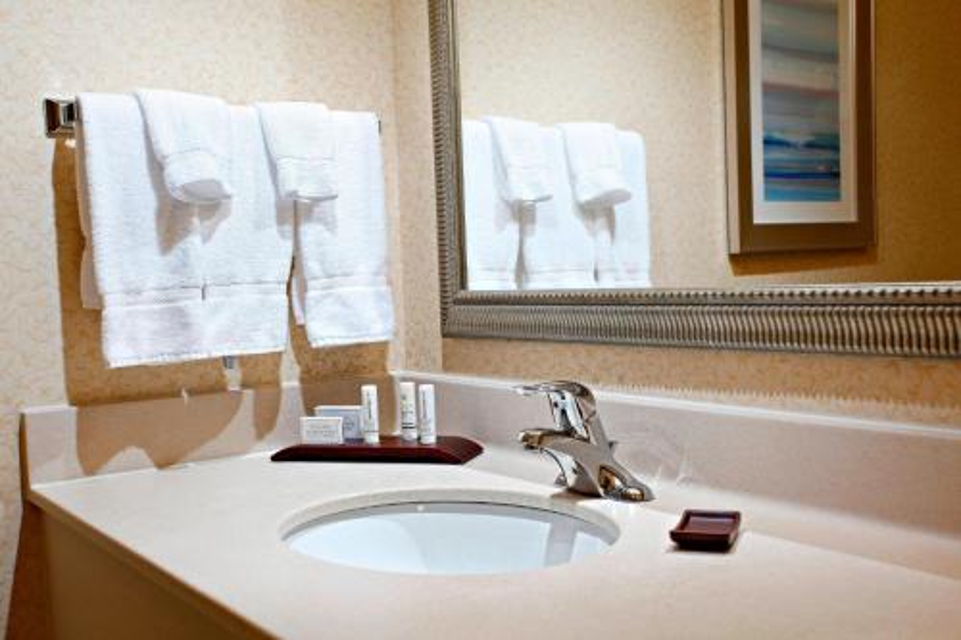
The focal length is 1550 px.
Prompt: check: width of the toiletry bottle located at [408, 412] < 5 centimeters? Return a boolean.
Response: True

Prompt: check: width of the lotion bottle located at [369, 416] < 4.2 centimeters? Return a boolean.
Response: True

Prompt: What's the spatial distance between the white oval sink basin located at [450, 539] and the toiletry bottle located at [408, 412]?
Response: 30 centimeters

